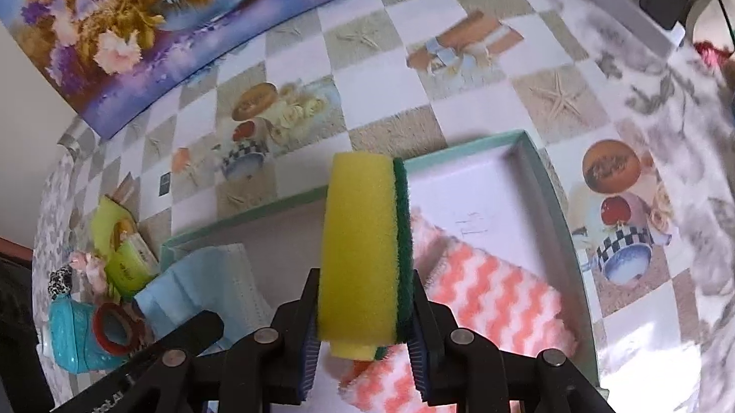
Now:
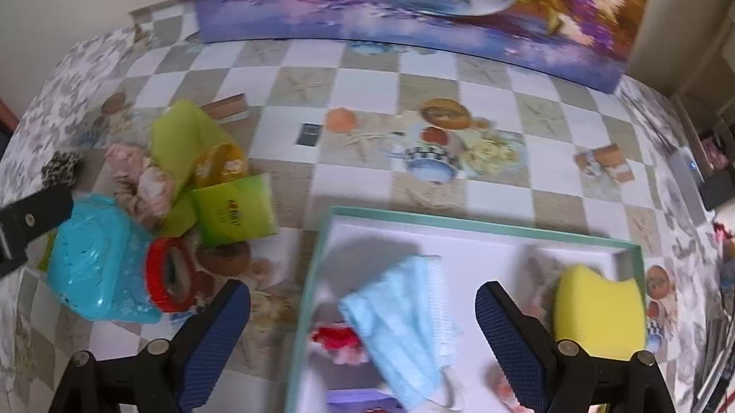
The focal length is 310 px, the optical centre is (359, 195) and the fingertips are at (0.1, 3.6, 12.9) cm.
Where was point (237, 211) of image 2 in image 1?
[126, 270]
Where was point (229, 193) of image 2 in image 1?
[118, 259]
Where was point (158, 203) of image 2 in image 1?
[98, 283]
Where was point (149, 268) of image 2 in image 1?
[95, 330]
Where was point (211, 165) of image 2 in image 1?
[114, 242]
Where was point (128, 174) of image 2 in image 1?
[82, 270]
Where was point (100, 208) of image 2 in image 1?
[58, 302]
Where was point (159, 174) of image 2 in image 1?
[96, 261]
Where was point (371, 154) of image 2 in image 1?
[200, 178]
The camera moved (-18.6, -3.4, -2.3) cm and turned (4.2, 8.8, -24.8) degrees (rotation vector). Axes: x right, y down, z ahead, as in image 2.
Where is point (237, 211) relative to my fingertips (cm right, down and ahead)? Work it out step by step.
Same point in image 1: (126, 270)
Lens distortion: too large to triangulate
Depth by eye ≈ 21.7 cm
Right of the camera ≈ -9.0 cm
Down from the camera ≈ 1.2 cm
Offset = (right, down, depth) - fingertips = (-9.0, 1.2, 21.7) - (0.1, 3.6, 12.9) = (-9.1, -2.4, 8.8) cm
Between the fingers? no
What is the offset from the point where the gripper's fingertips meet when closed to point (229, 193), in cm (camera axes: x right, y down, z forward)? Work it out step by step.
Same point in image 1: (118, 259)
Lens distortion: too large to triangulate
Depth by eye ≈ 21.7 cm
Right of the camera ≈ -9.7 cm
Down from the camera ≈ -0.2 cm
Offset = (right, down, depth) - fingertips = (-9.7, -0.2, 21.7) - (0.1, 3.6, 12.9) = (-9.8, -3.8, 8.8) cm
Between the fingers? no
